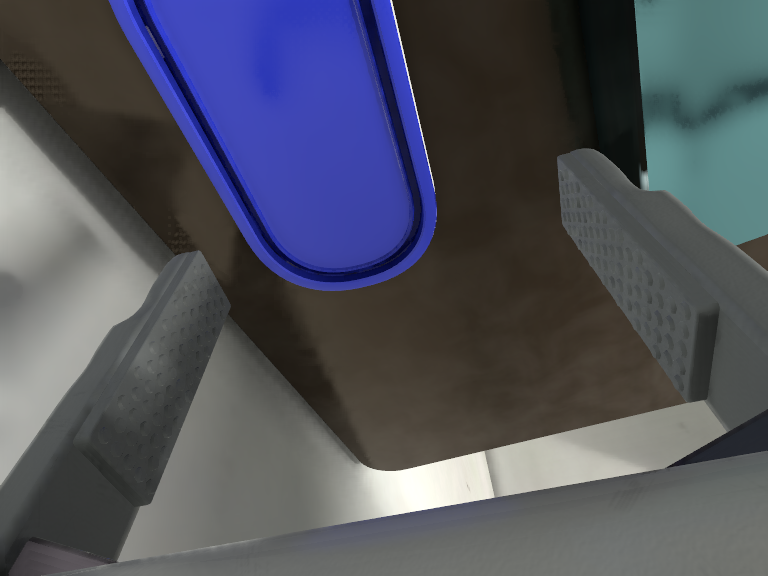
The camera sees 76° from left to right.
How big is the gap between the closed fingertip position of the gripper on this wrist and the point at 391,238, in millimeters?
106

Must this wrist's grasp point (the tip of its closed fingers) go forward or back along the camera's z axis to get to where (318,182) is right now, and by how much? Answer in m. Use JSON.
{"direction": "forward", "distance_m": 0.081}

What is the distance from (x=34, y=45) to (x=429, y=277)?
24.8 cm

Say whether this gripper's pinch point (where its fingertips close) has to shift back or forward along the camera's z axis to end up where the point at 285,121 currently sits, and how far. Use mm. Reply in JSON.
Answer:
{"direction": "forward", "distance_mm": 61}

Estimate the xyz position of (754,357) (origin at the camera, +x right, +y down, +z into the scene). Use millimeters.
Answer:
(52, 10, 69)

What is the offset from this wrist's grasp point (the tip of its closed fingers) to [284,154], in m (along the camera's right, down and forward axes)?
(-0.042, -0.044, 0.071)

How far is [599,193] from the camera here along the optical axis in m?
0.110

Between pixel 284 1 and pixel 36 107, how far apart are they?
6.77 inches

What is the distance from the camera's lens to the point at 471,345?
1.290 ft

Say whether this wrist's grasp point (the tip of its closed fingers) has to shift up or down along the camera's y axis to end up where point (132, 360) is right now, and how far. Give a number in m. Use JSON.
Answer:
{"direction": "down", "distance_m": 0.031}

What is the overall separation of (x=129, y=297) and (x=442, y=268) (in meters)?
0.195

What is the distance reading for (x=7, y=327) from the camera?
0.209m

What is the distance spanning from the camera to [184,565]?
0.050 m

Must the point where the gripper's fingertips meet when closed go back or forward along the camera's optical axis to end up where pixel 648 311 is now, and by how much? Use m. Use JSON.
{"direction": "back", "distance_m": 0.052}

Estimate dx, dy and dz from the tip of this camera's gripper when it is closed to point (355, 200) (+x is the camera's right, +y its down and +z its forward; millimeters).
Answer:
(-12, -27, 89)

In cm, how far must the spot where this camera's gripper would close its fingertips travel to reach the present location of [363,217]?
9.8

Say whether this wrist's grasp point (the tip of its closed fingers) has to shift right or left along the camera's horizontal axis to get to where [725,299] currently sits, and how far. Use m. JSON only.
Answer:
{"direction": "right", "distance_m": 0.053}

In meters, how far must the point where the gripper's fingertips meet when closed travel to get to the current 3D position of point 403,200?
0.095

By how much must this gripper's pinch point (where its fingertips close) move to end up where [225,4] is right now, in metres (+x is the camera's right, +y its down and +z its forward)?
(-0.055, -0.087, 0.030)

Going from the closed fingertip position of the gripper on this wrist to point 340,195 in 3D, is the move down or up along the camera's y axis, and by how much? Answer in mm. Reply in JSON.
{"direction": "up", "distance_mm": 29}
